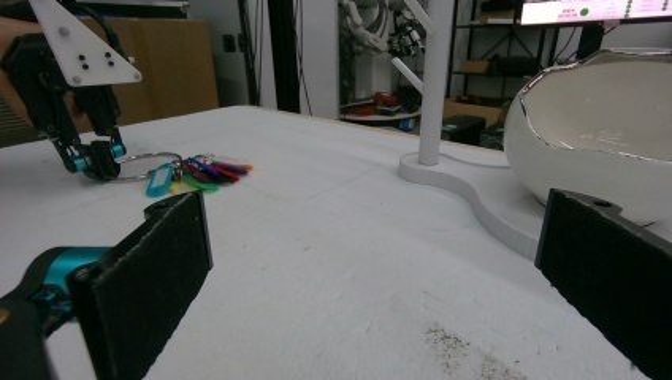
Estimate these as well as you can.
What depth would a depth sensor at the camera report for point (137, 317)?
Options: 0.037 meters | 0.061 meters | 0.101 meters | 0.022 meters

0.061 meters

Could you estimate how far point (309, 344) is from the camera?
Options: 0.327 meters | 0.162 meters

0.162 meters

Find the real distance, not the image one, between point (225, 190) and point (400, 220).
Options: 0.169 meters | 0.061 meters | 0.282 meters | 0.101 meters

0.169 meters

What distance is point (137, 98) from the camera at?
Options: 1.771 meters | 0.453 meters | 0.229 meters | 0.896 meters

1.771 meters

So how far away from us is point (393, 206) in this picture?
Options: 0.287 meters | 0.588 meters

0.287 meters

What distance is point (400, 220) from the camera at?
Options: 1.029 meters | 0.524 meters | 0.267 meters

0.267 meters

